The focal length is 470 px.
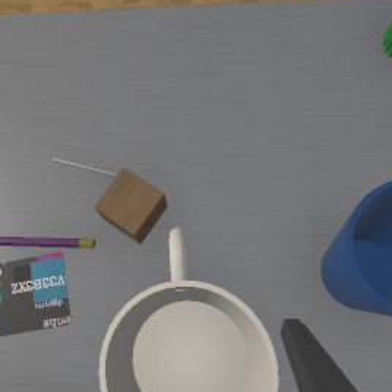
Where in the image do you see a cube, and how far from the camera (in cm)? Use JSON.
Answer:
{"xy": [132, 205], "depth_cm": 31.6}

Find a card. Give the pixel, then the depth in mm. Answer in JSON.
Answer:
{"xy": [15, 296], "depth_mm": 332}

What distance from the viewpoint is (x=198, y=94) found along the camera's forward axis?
0.379 m

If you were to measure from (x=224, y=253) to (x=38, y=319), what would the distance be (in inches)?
5.64

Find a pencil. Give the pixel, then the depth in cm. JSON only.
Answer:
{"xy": [25, 242], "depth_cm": 33.8}

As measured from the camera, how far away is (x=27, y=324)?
327 millimetres

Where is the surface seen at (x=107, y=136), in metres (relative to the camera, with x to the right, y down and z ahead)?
(-0.072, -0.047, 0.369)

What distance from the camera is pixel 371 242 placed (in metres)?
0.342

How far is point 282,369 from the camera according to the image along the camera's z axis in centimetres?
32.1

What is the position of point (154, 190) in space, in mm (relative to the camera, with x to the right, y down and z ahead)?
(-29, -3, 319)

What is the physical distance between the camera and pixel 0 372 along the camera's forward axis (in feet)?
1.042

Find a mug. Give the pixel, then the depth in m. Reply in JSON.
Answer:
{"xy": [188, 371], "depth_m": 0.316}

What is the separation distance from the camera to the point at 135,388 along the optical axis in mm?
296

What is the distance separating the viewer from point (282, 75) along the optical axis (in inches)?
15.09

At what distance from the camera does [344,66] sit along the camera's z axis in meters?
0.385
